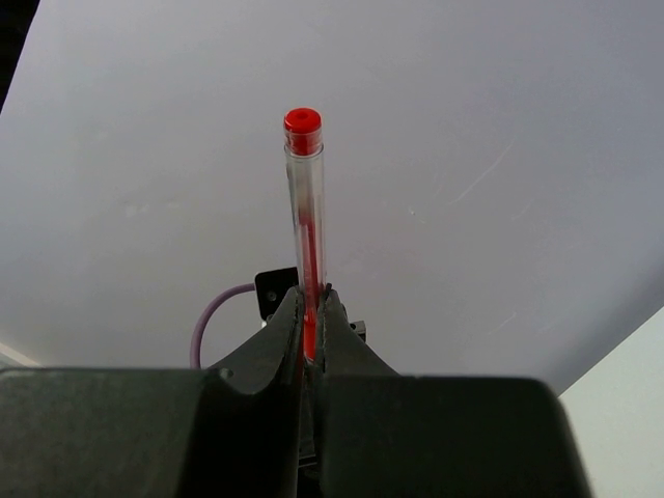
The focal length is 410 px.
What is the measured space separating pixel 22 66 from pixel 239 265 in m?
0.40

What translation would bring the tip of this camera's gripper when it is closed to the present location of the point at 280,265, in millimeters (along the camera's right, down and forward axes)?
(-73, -1, 476)

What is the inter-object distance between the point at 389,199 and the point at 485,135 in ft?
0.50

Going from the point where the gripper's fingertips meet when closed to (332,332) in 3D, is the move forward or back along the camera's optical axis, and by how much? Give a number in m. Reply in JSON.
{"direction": "back", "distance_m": 0.048}

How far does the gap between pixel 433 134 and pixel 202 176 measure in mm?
331

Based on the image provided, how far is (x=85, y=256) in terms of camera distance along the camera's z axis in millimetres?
646

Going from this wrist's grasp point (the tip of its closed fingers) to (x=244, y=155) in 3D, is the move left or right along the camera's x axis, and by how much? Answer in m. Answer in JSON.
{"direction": "left", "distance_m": 0.118}

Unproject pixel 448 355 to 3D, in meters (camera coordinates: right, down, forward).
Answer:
(0.190, 0.164, 0.662)

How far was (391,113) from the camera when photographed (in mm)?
544

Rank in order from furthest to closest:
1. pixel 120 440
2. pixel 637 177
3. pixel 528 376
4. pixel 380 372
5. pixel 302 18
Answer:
pixel 528 376 > pixel 637 177 > pixel 302 18 > pixel 380 372 > pixel 120 440

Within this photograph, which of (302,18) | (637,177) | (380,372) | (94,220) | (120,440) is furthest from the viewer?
(94,220)

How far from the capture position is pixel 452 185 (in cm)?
57.1

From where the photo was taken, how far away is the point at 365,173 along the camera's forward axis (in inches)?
22.57

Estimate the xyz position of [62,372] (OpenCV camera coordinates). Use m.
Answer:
(-0.023, 0.010, 0.034)

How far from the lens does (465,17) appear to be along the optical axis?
501mm

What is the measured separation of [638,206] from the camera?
563mm

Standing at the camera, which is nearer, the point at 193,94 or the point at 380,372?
the point at 380,372

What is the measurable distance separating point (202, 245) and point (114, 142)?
19.1cm

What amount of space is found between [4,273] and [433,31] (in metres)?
0.76

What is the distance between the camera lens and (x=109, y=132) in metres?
0.57

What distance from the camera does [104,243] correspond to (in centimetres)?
63.6

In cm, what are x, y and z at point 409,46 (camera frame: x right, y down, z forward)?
(9.8, -26.7, 51.5)

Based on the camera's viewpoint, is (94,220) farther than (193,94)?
Yes

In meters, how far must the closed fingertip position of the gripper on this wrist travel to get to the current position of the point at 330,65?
0.46

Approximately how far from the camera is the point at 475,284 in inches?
24.34

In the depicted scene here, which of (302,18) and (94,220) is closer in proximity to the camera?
(302,18)

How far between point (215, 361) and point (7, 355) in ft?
1.26
